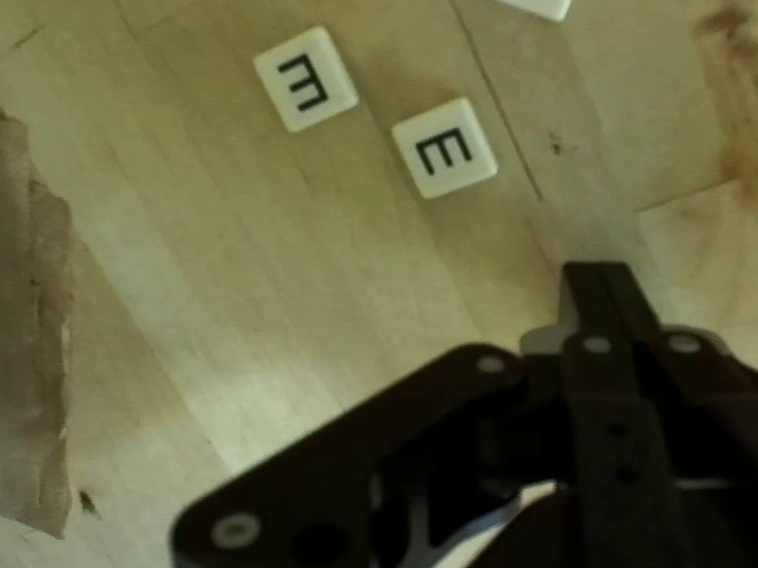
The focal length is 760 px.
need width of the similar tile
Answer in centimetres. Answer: Just about 1.9 centimetres.
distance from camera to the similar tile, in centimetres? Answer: It's about 16.8 centimetres away.
